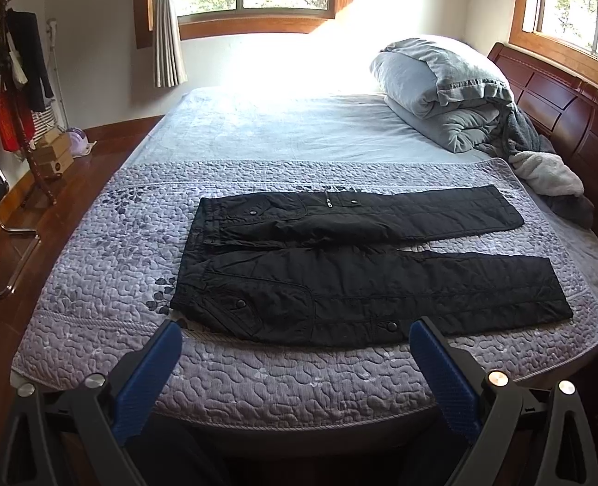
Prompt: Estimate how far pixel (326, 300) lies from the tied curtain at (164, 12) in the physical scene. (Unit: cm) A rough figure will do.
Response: 215 cm.

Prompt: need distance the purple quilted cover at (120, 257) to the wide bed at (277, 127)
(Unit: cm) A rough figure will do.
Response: 84 cm.

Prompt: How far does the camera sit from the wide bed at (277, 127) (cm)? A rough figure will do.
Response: 113 cm.

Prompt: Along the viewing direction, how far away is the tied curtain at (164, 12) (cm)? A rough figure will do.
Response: 133 cm.

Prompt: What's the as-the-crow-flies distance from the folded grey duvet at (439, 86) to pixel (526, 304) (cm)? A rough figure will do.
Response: 92 cm.

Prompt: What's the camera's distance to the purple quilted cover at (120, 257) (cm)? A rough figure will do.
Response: 55 cm.

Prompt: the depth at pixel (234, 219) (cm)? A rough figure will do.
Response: 65 cm.

